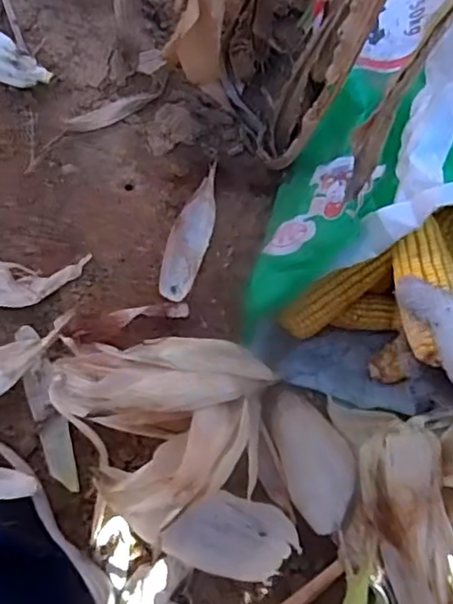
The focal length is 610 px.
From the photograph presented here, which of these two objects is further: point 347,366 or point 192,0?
point 347,366

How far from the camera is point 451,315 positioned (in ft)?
1.528

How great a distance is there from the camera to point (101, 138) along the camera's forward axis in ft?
2.557

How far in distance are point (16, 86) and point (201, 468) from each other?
53.5 cm

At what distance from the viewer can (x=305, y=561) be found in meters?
0.699

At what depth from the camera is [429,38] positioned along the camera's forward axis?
43.9cm

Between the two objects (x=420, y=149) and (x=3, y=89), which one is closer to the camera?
(x=420, y=149)

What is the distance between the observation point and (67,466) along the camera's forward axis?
0.691 m

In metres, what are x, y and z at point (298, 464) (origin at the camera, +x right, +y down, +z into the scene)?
(0.079, 0.182, 0.700)

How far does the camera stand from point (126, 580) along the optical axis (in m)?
0.723

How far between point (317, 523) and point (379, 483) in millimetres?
80

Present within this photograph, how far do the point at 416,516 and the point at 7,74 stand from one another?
0.719 m

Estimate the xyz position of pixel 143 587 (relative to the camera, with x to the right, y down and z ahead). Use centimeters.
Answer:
(-9.4, 31.9, 69.7)

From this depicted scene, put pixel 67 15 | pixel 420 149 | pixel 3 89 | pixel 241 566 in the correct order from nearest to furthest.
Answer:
1. pixel 420 149
2. pixel 241 566
3. pixel 3 89
4. pixel 67 15

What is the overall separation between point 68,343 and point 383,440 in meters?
0.367

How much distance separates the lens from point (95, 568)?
27.29 inches

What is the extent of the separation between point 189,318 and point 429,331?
33.9 centimetres

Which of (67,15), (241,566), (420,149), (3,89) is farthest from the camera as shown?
(67,15)

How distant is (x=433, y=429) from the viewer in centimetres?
68.7

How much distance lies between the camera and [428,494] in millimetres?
666

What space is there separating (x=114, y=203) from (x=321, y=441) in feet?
1.255

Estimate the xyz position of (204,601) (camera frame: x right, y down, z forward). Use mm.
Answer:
(-26, 330, 689)

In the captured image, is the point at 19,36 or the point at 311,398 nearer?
the point at 311,398
